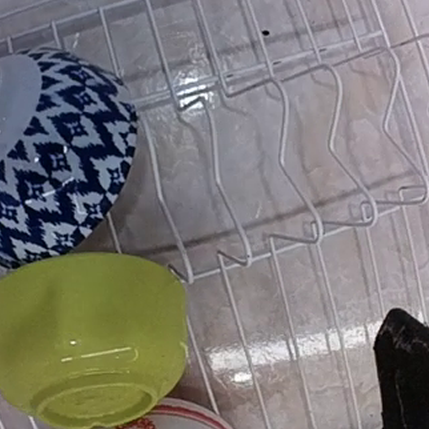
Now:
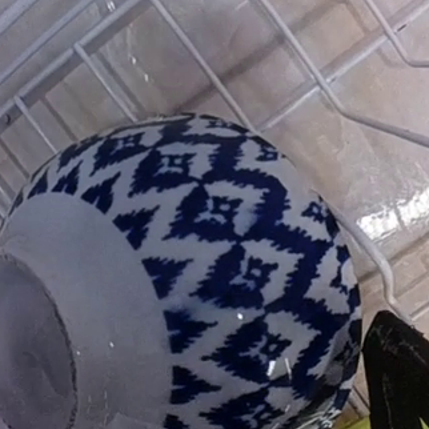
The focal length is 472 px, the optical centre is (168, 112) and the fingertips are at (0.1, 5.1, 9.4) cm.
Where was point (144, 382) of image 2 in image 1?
[17, 119]
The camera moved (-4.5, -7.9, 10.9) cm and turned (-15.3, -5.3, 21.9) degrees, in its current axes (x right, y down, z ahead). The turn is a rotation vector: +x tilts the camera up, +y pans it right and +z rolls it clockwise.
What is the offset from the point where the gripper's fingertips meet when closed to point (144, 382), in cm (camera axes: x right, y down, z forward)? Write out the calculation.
Same point in image 1: (17, 119)
Lens distortion: large, but it has little effect on this depth
Corrected for the turn = (17, 119) rotated by (15.3, 5.3, -21.9) degrees = (51, 43)
Shift in y = 43 - 382 = -339 px
Pixels from centre = 43 - 112 = -69 px
Depth = (focal length * move down - pixels from centre * move ahead) / shift = (472 * (-7.9) - (-69) * 10.9) / (-339) = (-3728.8 - (-752.1)) / (-339) = -2976.7 / (-339) = 8.8 cm
Right of the camera: about -0.5 cm
Down from the camera: about 5.7 cm
From the fingertips = (right, down, depth) - fingertips = (-0.5, 5.7, 8.8) - (0.1, 5.1, 9.4) = (-0.6, 0.6, -0.6) cm
Would the fingertips close on that exact spot? yes
